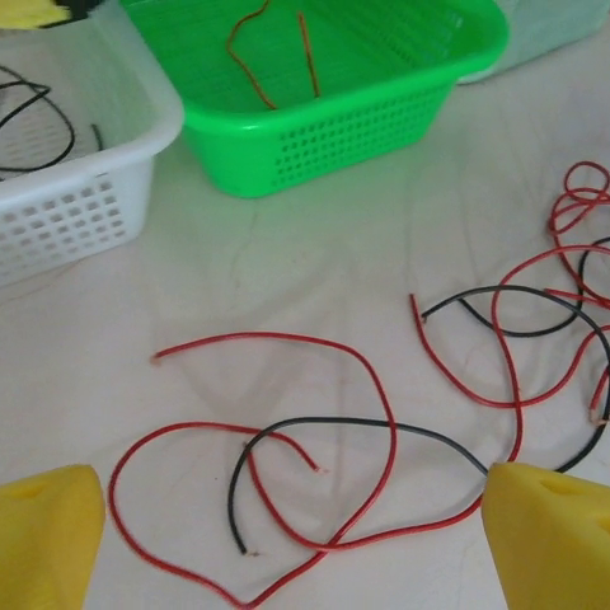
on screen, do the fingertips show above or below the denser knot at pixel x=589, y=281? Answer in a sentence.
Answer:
In the photo, the fingertips are below the denser knot at pixel x=589, y=281.
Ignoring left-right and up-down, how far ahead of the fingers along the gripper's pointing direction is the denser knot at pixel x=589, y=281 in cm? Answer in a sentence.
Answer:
Looking down the gripper's axis, the fingertips are behind the denser knot at pixel x=589, y=281 by 25.5 cm.
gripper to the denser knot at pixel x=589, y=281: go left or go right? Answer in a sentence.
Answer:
The lateral correction needed for the denser knot at pixel x=589, y=281 is to the right.
